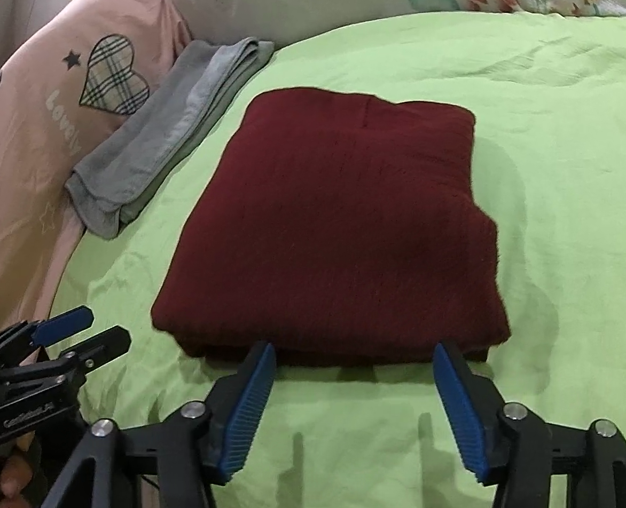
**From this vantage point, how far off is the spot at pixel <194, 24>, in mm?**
about 607 millimetres

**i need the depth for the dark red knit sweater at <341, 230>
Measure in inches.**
about 7 inches

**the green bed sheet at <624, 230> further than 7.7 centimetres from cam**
yep

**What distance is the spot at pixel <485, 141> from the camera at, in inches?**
about 10 inches

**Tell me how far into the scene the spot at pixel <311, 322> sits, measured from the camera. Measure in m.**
about 0.16 metres

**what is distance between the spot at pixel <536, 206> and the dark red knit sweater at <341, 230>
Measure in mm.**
about 147 millimetres

